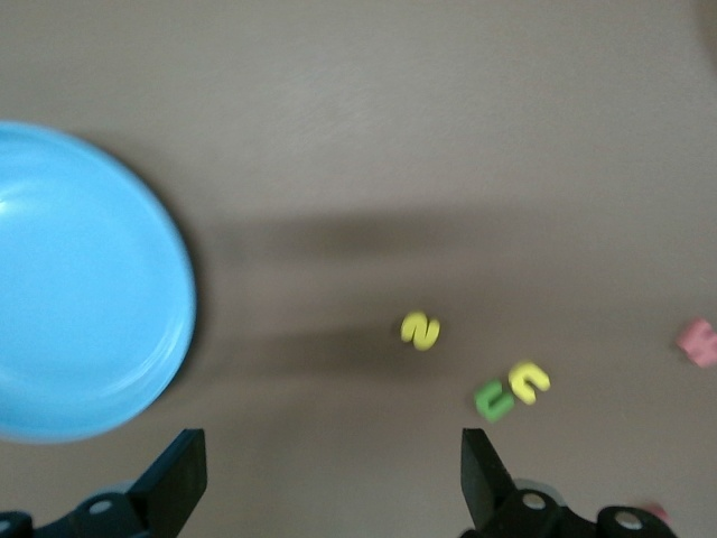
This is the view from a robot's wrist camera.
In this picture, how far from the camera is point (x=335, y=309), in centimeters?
29.8
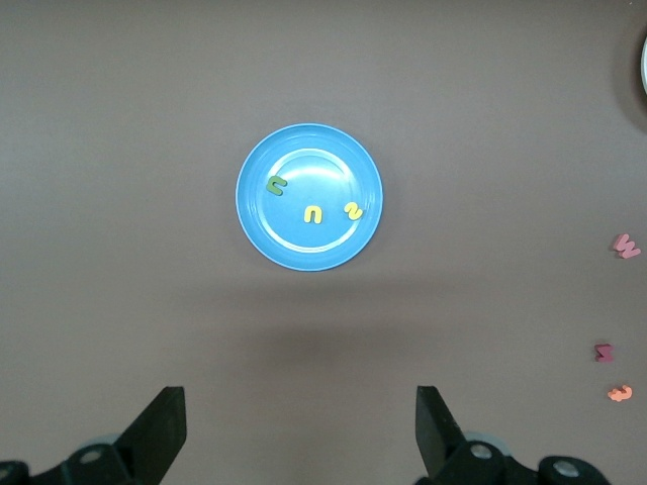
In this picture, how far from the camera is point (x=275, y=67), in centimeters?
53.0
